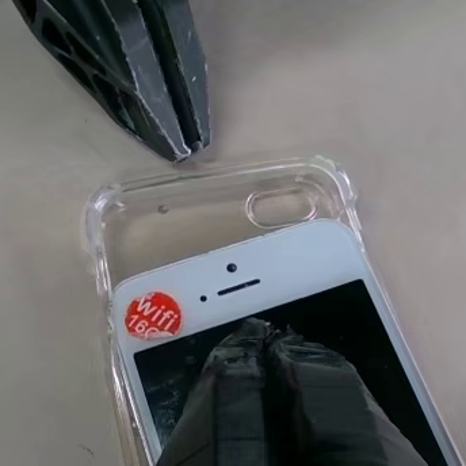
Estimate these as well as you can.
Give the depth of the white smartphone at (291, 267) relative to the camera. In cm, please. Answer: 11.2
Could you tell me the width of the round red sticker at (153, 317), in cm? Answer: 1.1
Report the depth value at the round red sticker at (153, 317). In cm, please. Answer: 10.8
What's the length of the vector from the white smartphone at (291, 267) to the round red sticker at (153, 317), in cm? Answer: 3.0
